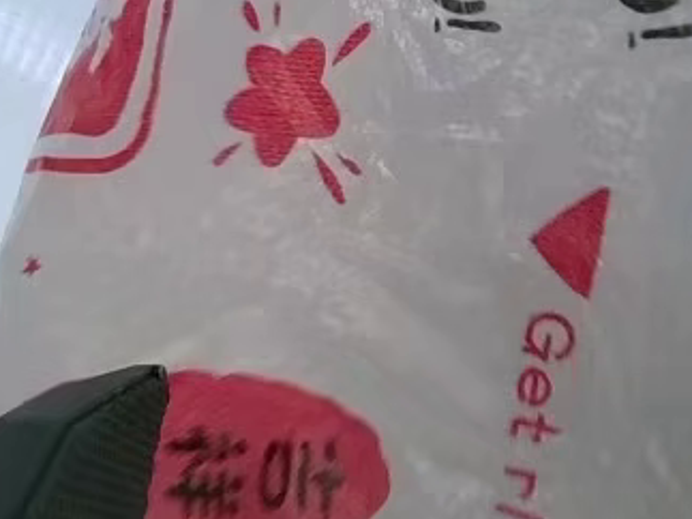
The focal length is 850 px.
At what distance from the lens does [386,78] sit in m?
0.119

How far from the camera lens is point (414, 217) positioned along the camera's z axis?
11.2cm

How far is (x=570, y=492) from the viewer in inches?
3.86

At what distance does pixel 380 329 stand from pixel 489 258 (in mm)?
18

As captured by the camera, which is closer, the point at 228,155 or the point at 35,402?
the point at 35,402

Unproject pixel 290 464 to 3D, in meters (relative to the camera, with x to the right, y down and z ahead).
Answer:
(-0.008, 0.028, 0.115)

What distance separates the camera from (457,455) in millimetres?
104

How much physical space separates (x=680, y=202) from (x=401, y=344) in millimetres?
38

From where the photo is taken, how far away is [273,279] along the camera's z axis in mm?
123

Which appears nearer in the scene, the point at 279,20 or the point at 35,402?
the point at 35,402

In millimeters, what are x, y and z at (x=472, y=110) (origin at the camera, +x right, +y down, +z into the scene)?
(16, -19, 111)

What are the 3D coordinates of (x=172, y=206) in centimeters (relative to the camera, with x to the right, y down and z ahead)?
(-2.7, -0.8, 13.5)

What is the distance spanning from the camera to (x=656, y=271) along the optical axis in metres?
0.098

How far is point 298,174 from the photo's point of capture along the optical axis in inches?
4.90

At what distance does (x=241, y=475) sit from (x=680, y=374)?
0.060 metres

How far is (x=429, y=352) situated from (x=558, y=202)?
24 millimetres

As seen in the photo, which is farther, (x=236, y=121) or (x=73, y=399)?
(x=236, y=121)

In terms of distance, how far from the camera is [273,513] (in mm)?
115

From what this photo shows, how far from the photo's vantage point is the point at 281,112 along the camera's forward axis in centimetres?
12.7
